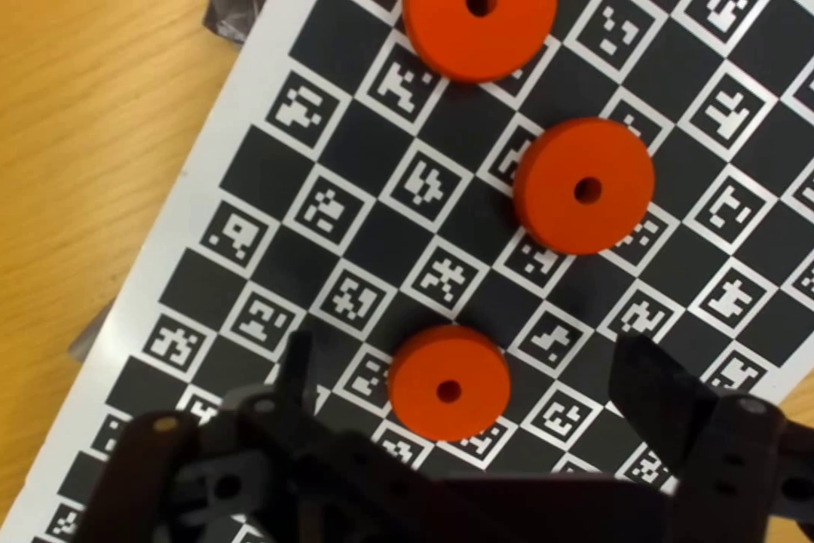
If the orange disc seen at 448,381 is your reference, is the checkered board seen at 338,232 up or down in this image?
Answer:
up
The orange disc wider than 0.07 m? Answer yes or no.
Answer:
no
